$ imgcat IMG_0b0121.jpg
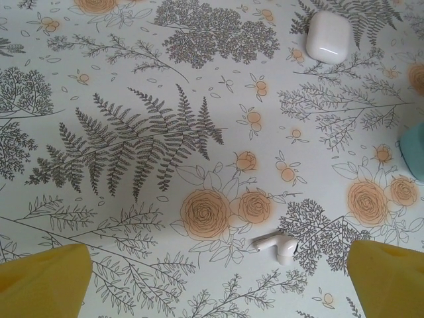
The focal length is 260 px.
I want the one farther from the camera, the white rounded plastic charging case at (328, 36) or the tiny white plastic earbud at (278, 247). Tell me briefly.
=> The white rounded plastic charging case is further.
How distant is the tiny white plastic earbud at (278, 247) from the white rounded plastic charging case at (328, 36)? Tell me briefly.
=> I'd say 21 cm.
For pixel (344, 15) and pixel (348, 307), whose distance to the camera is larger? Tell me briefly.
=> That's pixel (344, 15).
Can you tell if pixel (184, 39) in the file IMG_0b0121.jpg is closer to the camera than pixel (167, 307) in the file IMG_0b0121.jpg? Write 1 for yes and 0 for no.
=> 0
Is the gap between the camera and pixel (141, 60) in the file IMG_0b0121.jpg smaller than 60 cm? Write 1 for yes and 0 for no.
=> 1
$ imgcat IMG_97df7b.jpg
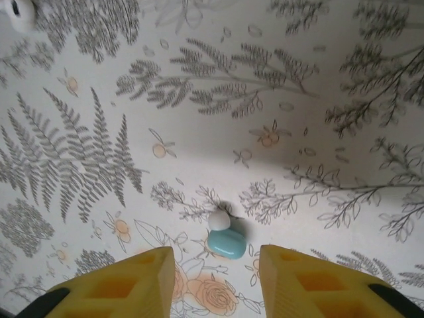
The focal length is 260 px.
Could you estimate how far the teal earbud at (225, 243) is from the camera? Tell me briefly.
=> Looks like 14 cm.
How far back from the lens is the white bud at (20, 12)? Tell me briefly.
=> Approximately 15 cm.
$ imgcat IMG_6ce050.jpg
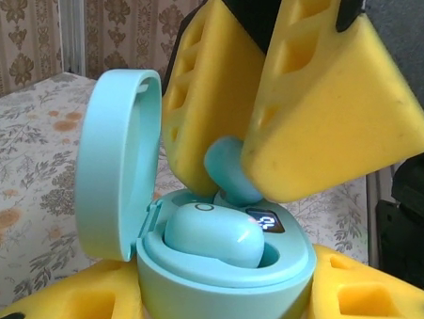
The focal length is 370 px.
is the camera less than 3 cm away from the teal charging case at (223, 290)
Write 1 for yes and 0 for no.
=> 0
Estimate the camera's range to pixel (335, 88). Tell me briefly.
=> 7 cm.
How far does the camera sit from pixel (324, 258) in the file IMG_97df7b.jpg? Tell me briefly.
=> The depth is 13 cm.
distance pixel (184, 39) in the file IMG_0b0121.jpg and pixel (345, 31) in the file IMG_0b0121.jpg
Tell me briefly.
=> 17 cm
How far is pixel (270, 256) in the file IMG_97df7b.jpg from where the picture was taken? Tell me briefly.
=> 8 cm.
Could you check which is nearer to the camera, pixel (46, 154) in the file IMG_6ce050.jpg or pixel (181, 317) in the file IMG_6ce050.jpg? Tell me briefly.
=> Pixel (181, 317) in the file IMG_6ce050.jpg.
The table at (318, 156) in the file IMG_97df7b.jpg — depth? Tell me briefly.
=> 12 cm or so.
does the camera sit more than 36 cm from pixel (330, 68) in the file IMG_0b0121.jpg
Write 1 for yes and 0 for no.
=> 0
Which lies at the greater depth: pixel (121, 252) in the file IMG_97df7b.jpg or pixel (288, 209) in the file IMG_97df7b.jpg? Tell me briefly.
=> Pixel (121, 252) in the file IMG_97df7b.jpg is further away.
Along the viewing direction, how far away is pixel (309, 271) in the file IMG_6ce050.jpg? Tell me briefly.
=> It's about 7 cm away.
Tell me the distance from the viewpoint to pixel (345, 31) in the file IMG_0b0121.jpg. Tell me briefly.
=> It's about 27 cm away.
